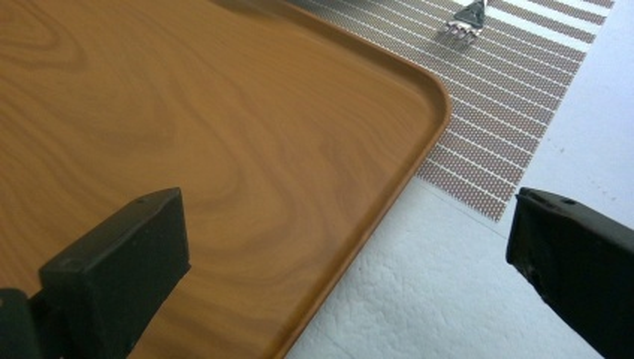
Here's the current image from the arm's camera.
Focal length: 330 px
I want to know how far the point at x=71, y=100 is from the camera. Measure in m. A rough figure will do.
approx. 0.21 m
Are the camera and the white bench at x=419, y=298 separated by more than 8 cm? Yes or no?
yes
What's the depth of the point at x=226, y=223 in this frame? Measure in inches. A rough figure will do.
approx. 7 in
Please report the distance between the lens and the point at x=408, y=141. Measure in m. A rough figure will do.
approx. 0.19 m
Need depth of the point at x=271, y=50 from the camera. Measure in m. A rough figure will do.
approx. 0.22 m
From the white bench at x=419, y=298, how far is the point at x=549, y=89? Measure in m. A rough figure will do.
approx. 0.16 m
